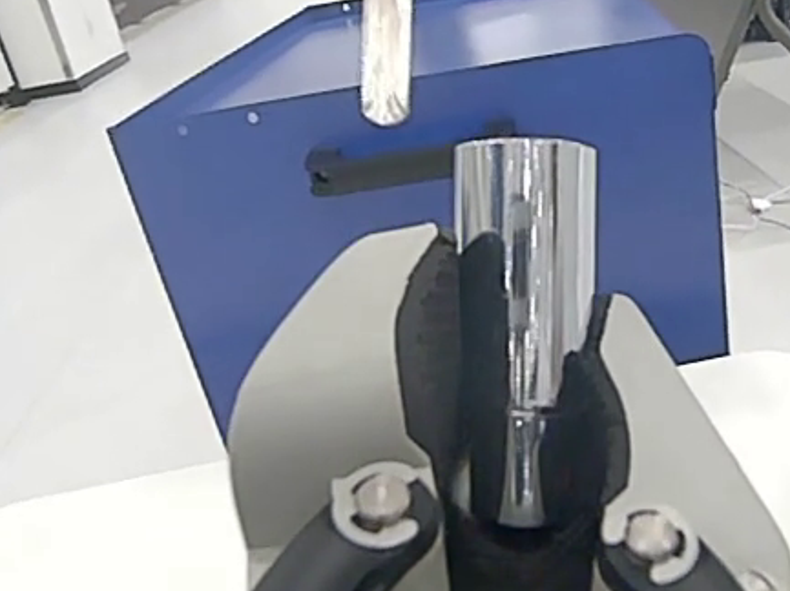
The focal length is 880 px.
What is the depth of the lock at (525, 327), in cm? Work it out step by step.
True size ≈ 5.2 cm
Opposite edges: (525, 137), (525, 526)
Size in the image = 526 - 137 = 389 px
Depth = focal length · true size / size in the image = 880 · 5.2 / 389 = 11.8 cm
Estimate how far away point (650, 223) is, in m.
0.61
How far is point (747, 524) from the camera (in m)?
0.09
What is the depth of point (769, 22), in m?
2.44
